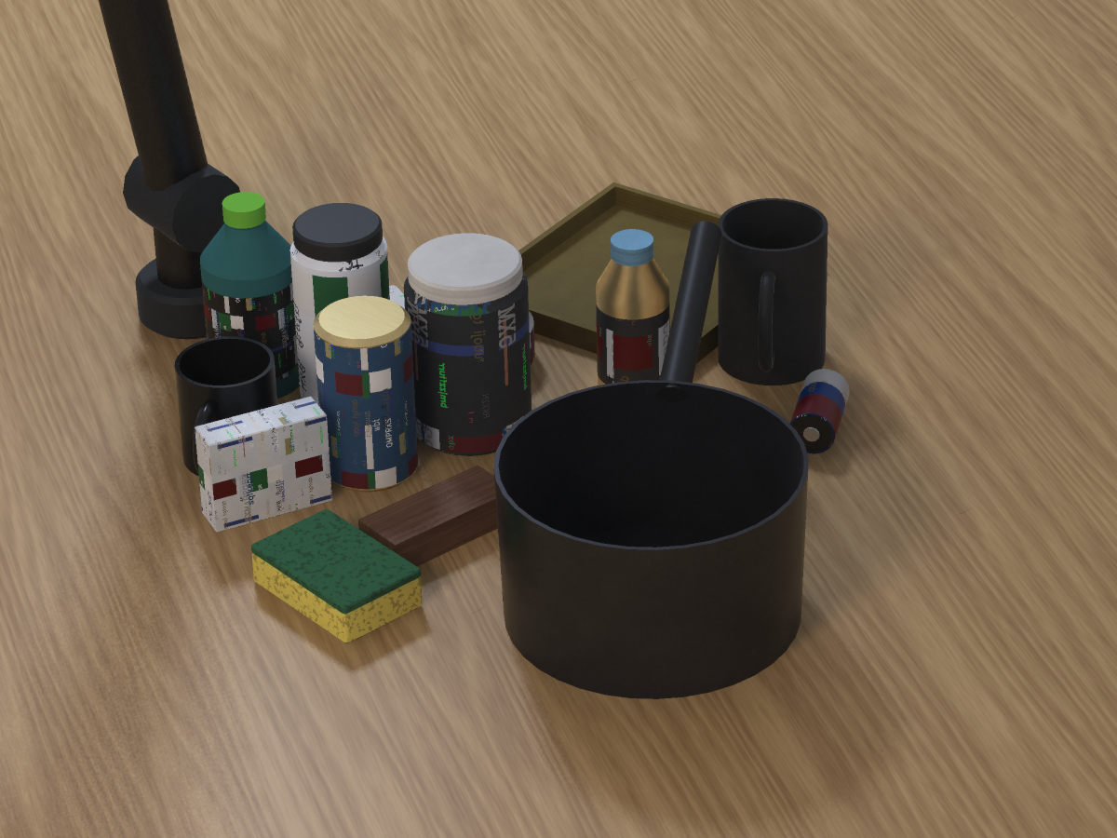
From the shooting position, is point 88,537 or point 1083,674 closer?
point 1083,674

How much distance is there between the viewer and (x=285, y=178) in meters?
2.888

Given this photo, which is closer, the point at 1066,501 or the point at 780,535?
the point at 780,535

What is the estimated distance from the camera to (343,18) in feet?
10.283

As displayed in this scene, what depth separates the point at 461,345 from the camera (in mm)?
2480

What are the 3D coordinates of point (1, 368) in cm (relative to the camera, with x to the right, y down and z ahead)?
(-40.6, -3.7, 264.8)

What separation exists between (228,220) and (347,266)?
0.322 ft

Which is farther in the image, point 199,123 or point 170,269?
point 199,123

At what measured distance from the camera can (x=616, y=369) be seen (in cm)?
256.8

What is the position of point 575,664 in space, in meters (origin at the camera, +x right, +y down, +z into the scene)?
(0.011, 0.154, 2.290)

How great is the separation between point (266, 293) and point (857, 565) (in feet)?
1.535

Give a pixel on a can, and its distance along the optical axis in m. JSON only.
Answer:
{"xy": [367, 391], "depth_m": 2.450}

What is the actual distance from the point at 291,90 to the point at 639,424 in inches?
28.56

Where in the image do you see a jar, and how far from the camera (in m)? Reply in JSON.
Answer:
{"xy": [468, 342], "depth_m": 2.478}

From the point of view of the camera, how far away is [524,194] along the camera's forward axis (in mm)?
2857

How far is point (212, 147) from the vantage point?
2.935 m

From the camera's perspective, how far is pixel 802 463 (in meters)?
2.314

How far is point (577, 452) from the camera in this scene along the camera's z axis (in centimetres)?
240.4

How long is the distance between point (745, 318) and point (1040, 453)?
231 millimetres
